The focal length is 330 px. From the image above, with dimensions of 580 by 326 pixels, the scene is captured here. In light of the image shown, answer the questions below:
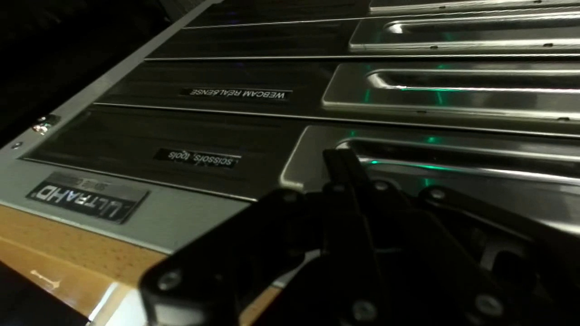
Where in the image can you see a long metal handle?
[454,158]

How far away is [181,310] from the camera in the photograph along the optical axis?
7.4 centimetres

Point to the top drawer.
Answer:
(132, 141)
